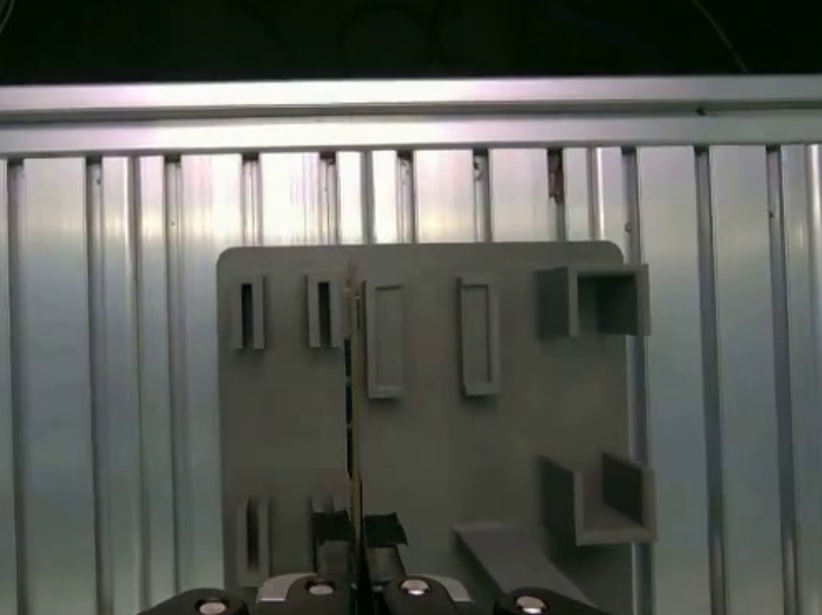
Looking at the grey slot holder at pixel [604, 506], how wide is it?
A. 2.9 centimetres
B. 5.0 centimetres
B.
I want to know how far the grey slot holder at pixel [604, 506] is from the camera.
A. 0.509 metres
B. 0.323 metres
B.
